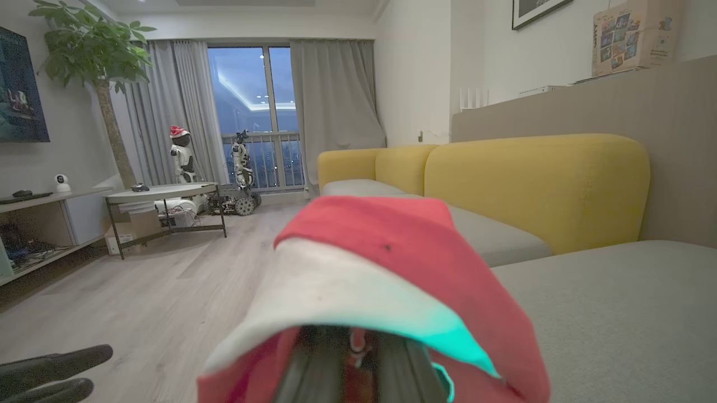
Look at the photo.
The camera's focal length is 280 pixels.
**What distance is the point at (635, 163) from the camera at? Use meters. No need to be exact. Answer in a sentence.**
The point at (635, 163) sits about 0.8 metres away.

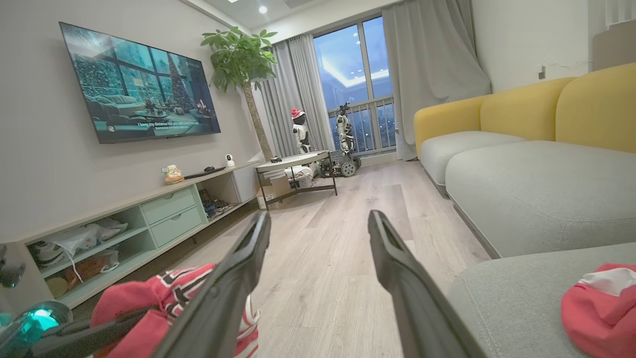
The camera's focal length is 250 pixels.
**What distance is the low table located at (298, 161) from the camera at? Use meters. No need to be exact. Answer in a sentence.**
The low table located at (298, 161) sits about 2.3 metres away.

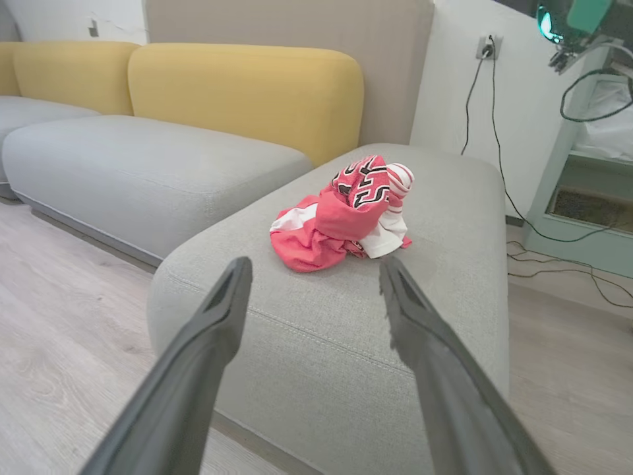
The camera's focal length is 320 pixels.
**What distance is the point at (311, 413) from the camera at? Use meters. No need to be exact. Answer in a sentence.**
The point at (311, 413) sits about 0.4 metres away.

